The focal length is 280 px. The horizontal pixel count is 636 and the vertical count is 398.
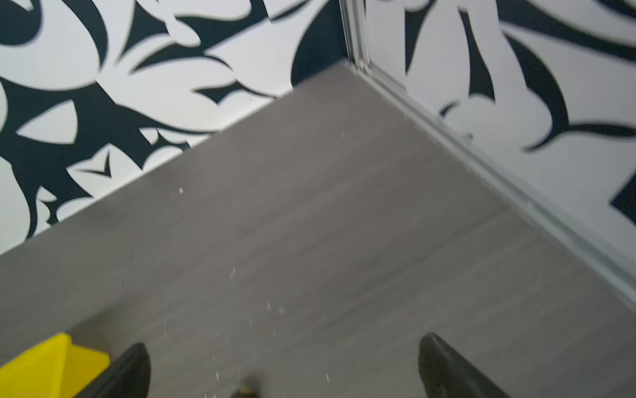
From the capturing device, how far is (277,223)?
39.2 cm

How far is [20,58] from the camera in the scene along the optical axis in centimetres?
39.3

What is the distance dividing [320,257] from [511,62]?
30.0cm

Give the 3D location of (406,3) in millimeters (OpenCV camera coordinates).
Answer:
(131, -277, 419)

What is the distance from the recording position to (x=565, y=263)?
0.290 m

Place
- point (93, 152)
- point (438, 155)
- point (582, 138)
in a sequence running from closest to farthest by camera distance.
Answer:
point (582, 138) → point (438, 155) → point (93, 152)

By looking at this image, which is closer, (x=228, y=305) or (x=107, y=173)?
(x=228, y=305)

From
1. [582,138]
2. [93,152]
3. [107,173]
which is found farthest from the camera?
[107,173]

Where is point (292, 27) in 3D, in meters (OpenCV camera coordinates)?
(-0.050, -0.310, 0.516)

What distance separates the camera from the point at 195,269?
38.5 cm

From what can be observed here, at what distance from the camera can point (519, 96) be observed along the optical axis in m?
0.335

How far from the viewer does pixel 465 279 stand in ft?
0.990

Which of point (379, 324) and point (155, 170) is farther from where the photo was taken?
point (155, 170)

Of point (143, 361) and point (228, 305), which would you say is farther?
point (228, 305)

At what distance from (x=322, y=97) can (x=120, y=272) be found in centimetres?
44.7

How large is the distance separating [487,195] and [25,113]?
29.02 inches

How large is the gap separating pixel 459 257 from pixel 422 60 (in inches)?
11.68

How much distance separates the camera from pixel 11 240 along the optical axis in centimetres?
56.1

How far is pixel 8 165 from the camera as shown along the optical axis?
477 mm

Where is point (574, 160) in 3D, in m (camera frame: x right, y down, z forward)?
(0.270, -0.040, 0.320)

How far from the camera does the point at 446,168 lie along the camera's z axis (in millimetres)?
378

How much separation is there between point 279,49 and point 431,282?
466 mm

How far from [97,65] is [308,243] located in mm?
462
